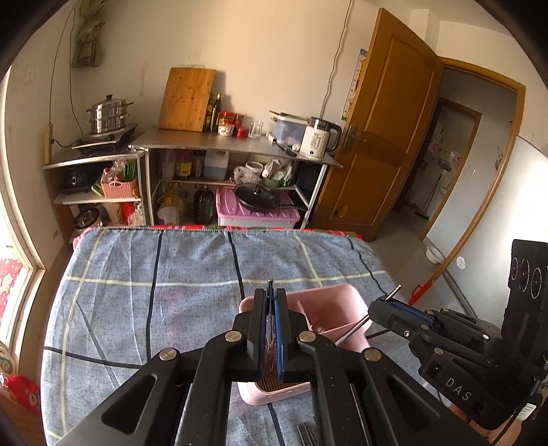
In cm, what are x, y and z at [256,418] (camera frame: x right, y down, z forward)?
(-2.1, 24.1, 20.9)

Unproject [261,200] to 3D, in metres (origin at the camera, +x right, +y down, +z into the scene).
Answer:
(-0.063, -0.247, 1.303)

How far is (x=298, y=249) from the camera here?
0.501 metres

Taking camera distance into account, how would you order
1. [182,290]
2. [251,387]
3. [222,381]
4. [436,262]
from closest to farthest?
[222,381], [251,387], [182,290], [436,262]

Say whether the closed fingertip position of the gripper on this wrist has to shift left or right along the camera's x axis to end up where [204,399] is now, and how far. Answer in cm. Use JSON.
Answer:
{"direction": "left", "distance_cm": 2.0}

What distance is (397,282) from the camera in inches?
63.43

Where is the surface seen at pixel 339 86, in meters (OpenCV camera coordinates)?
(0.527, -1.180, 1.247)

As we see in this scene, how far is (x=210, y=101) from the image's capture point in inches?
44.05

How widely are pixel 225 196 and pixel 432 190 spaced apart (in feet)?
12.014

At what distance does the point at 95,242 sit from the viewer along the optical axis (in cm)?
35.5

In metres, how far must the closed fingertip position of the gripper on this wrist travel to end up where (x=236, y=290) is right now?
0.257

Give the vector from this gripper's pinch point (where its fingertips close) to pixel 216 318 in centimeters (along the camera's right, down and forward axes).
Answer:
(-8.9, 9.2, 19.0)

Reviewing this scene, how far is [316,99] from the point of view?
1.293m

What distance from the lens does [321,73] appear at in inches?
45.41

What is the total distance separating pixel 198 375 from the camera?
2.25 inches

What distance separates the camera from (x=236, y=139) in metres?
1.185

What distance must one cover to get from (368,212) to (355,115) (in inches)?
34.55

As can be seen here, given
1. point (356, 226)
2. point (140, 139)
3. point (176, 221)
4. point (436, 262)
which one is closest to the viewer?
point (140, 139)

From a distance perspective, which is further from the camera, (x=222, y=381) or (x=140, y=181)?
(x=140, y=181)

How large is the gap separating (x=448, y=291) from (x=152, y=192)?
166.8 centimetres

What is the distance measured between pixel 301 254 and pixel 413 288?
1.715 metres

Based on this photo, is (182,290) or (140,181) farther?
(140,181)

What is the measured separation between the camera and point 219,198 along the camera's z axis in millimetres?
1350

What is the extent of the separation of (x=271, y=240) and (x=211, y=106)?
1145mm

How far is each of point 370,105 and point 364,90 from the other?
0.369ft

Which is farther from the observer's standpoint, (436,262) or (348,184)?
(436,262)

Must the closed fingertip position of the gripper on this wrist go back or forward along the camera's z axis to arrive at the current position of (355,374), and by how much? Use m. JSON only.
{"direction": "back", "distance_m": 0.066}
